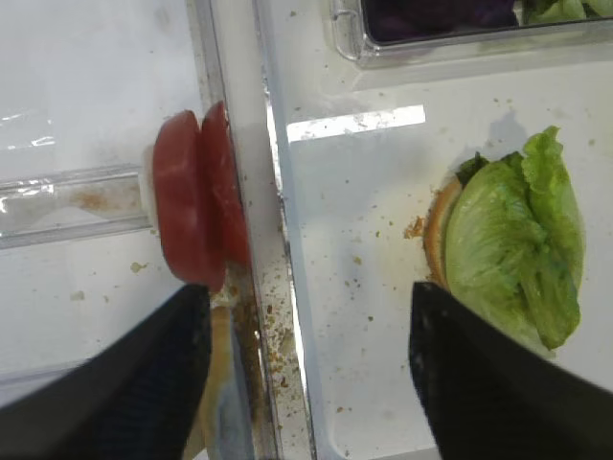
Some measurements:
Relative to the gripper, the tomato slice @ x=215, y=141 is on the left.
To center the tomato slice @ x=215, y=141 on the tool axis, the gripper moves 4.0 centimeters to the left and 2.3 centimeters up.
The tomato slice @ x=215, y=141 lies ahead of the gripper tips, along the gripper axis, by 9.7 centimeters.
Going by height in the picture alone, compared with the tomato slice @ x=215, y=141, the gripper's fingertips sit lower.
